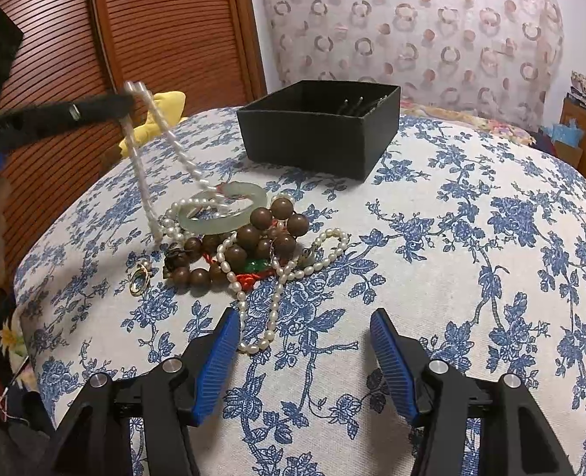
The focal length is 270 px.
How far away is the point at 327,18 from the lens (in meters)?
1.51

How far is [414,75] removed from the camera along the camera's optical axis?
1.55 metres

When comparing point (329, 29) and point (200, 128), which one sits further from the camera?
point (329, 29)

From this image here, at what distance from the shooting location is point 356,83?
0.879ft

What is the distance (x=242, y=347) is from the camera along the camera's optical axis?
0.13 meters

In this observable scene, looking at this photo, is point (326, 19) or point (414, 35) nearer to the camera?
point (414, 35)

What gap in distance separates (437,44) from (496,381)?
2.09 meters

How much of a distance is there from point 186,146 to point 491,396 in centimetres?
40.8

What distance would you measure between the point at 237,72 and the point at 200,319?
4.420 ft

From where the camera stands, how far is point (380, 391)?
100mm

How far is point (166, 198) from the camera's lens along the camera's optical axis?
0.25 meters

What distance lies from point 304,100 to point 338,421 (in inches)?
13.27

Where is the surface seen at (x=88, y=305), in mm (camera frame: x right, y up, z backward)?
(-164, -52, -161)

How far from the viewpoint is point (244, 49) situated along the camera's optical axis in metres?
1.10

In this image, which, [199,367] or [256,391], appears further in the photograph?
[256,391]

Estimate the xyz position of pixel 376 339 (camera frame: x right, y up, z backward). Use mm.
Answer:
(35, -43, -104)

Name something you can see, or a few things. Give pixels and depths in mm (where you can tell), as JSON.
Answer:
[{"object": "black box", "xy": [319, 129], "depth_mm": 201}, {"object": "jade bangle", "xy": [224, 211]}, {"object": "pearl strand", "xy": [139, 176]}]

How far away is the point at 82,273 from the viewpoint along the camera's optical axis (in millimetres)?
190
